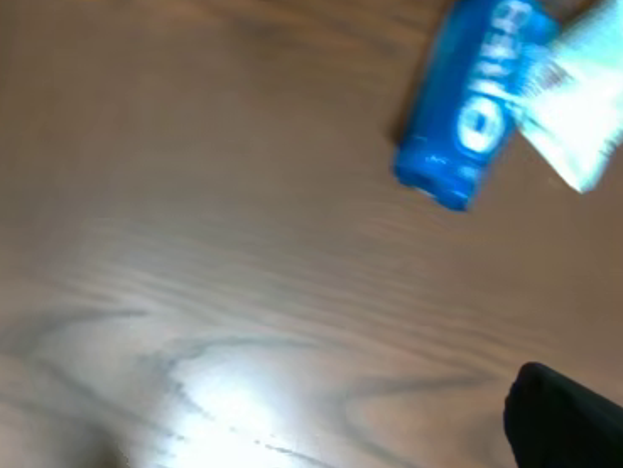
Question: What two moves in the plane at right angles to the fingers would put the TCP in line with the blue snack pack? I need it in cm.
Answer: 14 centimeters right, 2 centimeters up

